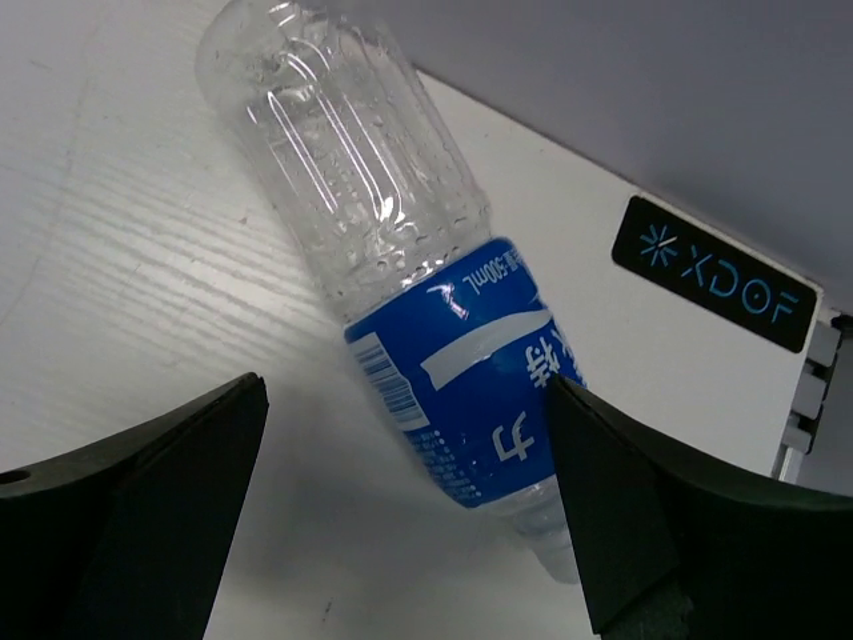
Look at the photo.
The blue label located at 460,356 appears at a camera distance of 150 millimeters.
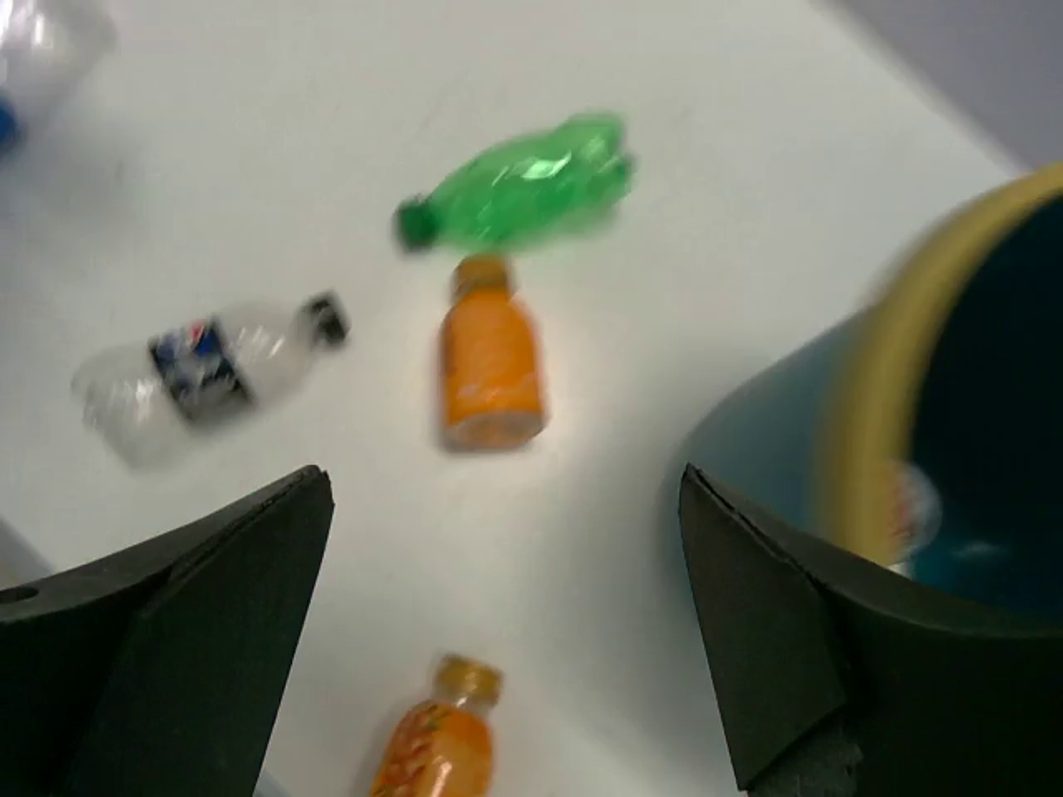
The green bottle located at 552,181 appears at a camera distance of 420 millimeters.
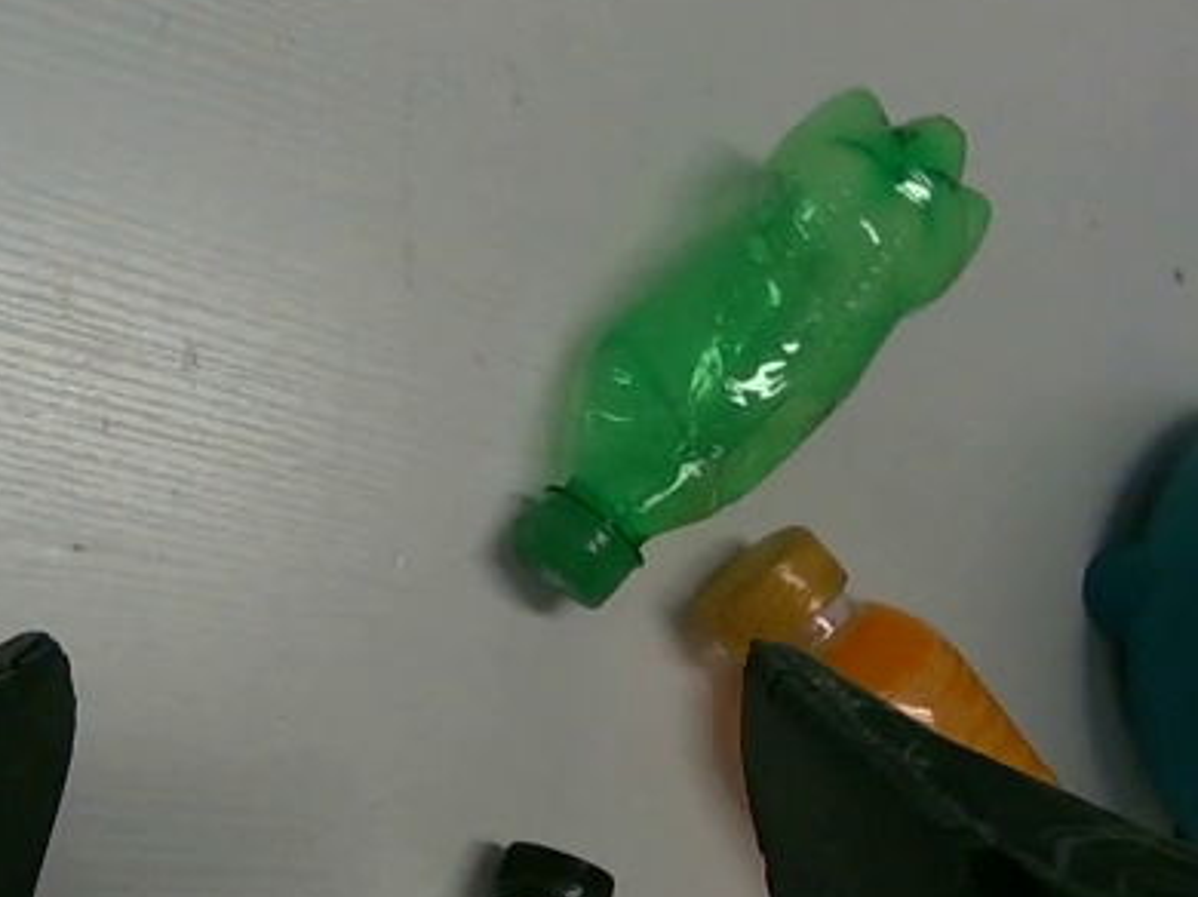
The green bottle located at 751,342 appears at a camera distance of 312 millimeters.
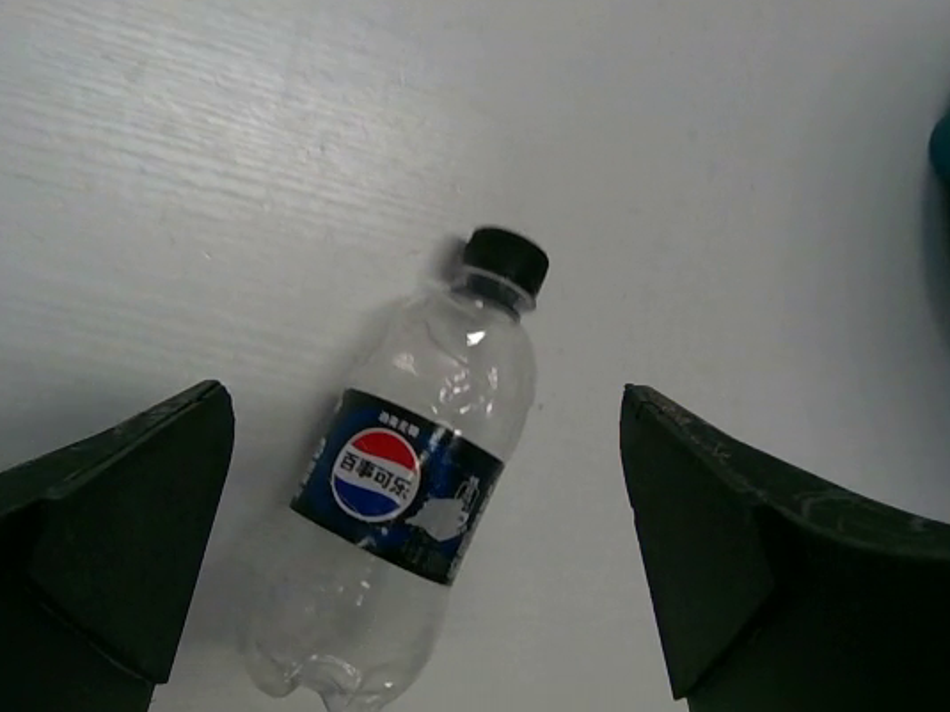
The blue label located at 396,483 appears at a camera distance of 197 millimeters.
